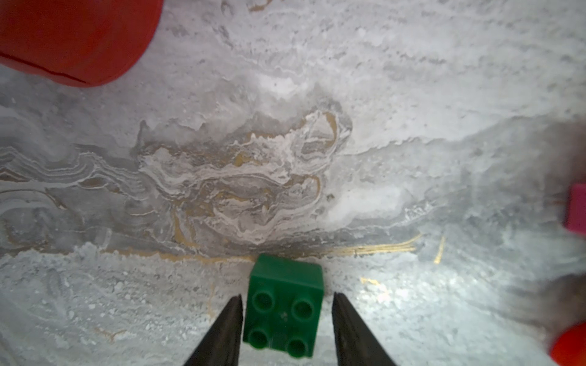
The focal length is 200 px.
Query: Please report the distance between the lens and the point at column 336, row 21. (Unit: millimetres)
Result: The depth is 86 mm.
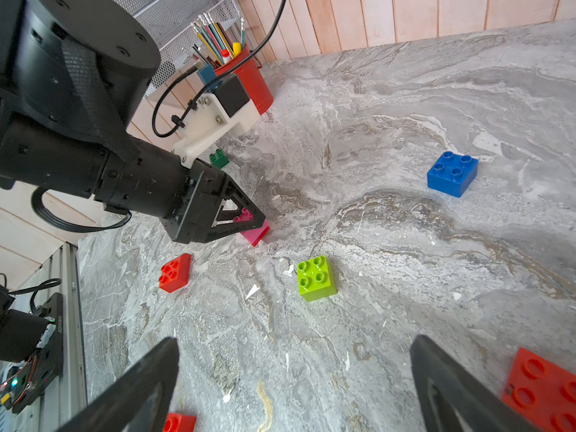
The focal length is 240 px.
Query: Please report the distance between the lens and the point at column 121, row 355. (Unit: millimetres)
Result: The depth is 330 mm.
